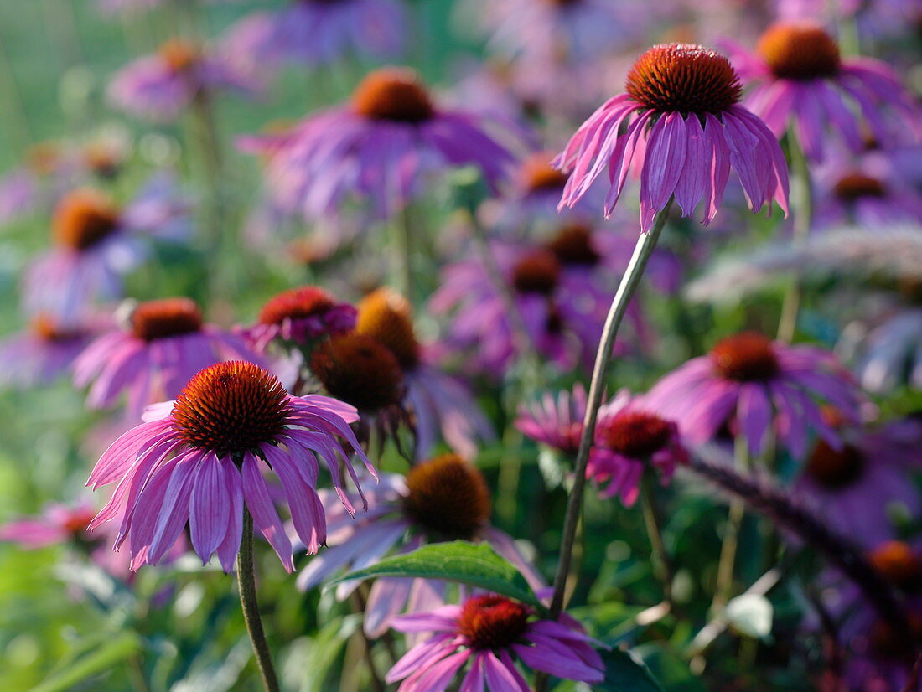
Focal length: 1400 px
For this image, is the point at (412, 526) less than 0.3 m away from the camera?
no
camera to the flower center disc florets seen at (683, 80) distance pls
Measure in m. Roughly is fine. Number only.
0.42
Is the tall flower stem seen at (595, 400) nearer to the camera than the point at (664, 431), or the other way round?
tall flower stem seen at (595, 400)
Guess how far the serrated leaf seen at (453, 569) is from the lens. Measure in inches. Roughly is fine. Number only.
17
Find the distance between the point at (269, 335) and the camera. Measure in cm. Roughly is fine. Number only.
51
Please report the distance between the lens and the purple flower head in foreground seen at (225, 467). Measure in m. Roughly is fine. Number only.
0.41
